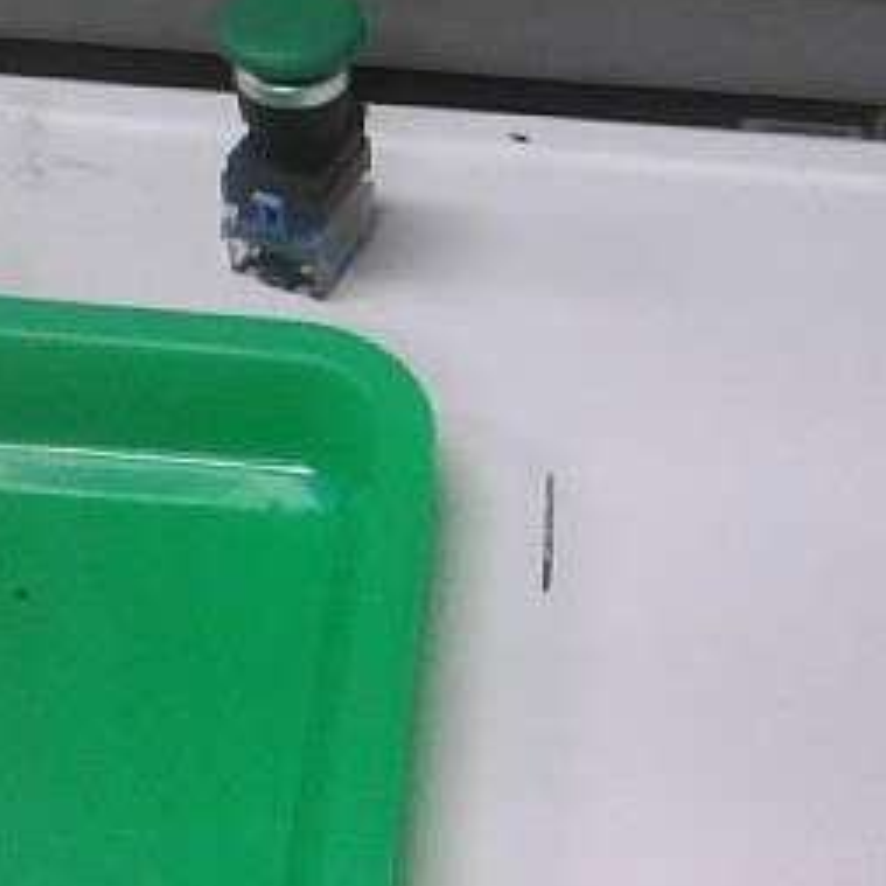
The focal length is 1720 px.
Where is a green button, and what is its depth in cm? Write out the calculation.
Location: (288, 29)
Edges: (218, 29), (365, 29)
Apparent span = 365 - 218 = 147 px
Real span ≈ 3.6 cm
Depth = focal length × real span / apparent span = 1720 × 3.6 / 147 = 42.1 cm
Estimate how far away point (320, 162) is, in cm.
44.7
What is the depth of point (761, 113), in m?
0.537
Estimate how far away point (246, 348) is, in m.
0.417
